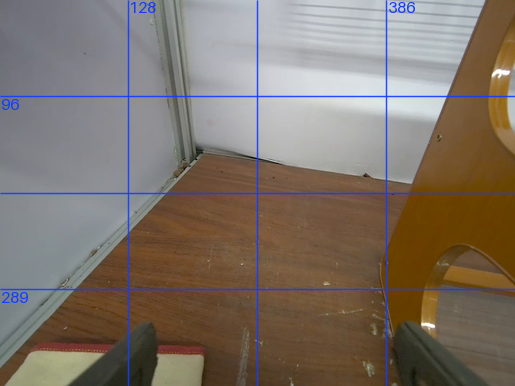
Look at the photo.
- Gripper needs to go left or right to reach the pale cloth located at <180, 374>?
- Left
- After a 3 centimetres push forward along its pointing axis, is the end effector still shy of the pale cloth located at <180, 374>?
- Yes
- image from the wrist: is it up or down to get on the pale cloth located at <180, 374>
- Down
